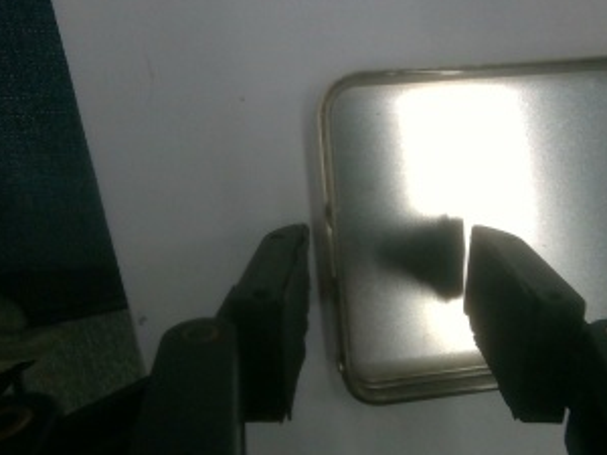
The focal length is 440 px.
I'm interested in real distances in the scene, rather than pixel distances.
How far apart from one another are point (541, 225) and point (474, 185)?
0.022 meters

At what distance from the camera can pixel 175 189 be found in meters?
0.111

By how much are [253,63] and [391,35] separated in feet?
0.109

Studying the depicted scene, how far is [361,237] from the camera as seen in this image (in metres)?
0.113

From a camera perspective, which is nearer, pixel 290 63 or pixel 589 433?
pixel 589 433

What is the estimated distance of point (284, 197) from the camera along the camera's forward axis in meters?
0.111

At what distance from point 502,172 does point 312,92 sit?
52mm

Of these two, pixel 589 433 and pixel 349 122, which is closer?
pixel 589 433

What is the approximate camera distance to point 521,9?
10.1cm

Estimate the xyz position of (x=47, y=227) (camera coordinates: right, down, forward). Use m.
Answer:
(-0.092, 0.000, 0.169)

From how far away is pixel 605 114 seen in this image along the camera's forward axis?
0.346 feet

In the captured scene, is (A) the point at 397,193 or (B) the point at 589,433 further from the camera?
(A) the point at 397,193

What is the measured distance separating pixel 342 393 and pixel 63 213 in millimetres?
118

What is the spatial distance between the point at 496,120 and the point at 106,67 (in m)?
0.094

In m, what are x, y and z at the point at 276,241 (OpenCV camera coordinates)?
(-0.005, 0.003, 0.088)

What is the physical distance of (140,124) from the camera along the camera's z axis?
0.354ft

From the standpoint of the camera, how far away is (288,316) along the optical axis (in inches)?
2.85

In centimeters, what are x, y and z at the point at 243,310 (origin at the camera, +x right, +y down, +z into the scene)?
(-0.9, 1.3, 6.8)

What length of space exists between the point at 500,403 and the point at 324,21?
0.113 metres

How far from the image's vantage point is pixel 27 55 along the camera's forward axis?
5.77 inches

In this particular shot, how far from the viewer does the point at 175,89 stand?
106mm
